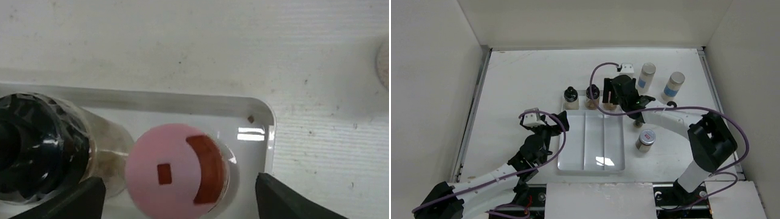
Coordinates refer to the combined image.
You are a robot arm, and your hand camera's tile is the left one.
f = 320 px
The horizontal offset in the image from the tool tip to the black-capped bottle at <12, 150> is 7.4 cm to the left.
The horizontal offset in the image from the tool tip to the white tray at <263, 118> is 6.0 cm to the right.
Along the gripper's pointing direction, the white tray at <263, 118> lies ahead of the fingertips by 8.1 cm.
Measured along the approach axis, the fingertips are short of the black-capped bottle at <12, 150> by 0.5 cm.
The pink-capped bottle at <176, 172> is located 0.9 cm from the end effector's fingertips.
